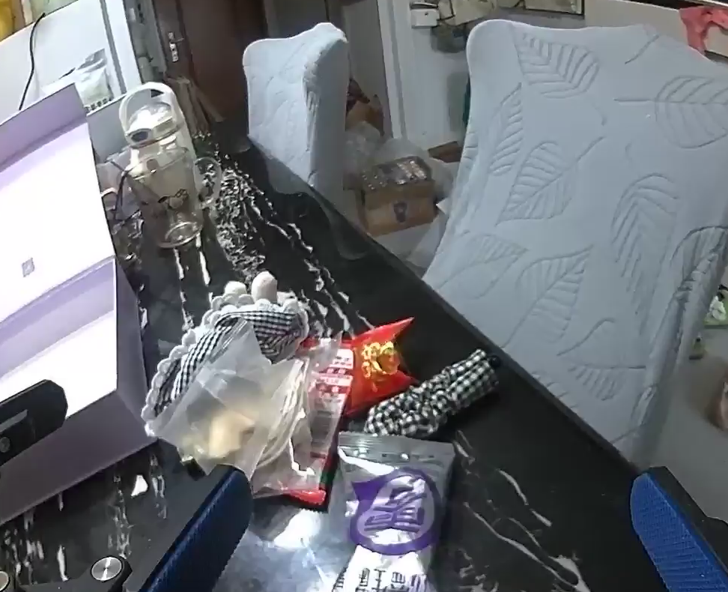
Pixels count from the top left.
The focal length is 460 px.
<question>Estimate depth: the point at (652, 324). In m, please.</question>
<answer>0.421 m</answer>
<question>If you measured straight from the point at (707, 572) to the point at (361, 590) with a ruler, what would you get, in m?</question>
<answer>0.162 m</answer>
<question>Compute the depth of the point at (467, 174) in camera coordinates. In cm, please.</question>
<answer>64.3 cm</answer>
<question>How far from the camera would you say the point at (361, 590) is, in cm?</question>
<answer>17.8 cm</answer>
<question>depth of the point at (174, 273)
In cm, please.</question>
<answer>51.5 cm</answer>
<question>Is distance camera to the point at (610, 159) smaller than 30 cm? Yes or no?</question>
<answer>no</answer>
